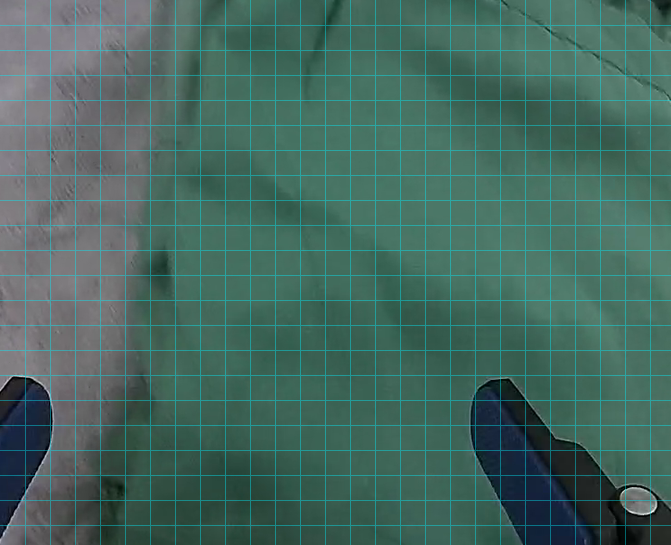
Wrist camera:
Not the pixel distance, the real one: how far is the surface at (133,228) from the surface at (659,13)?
324 millimeters
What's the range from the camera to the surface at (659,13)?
275 millimeters
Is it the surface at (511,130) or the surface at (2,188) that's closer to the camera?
The surface at (2,188)
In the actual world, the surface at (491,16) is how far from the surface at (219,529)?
210 millimeters
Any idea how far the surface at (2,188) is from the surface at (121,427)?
80 millimeters
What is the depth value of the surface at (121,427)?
148 millimeters
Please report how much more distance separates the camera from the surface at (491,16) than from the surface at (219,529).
62 millimeters
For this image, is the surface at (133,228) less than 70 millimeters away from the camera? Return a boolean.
False
